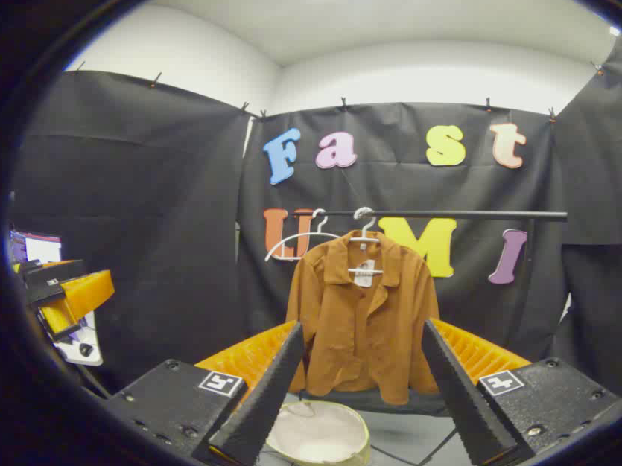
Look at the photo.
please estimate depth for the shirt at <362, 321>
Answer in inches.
25.5 in.
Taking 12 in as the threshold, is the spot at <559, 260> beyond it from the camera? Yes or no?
Yes.
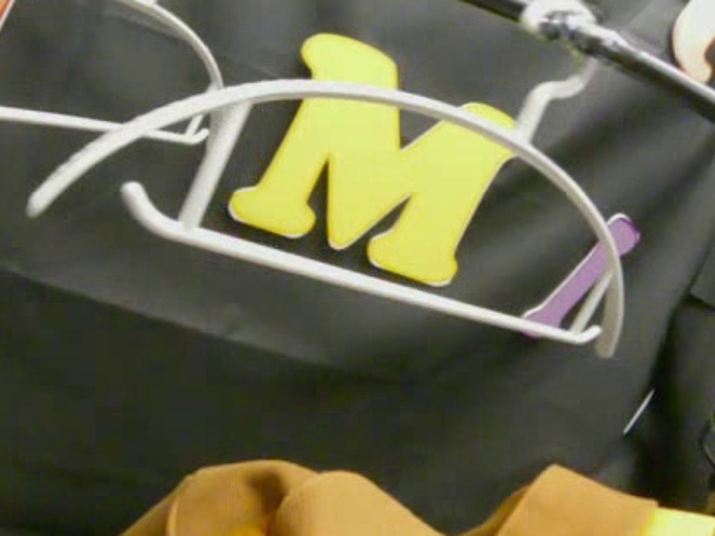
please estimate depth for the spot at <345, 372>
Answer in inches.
31.6 in.
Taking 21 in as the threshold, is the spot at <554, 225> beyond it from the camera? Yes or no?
Yes.
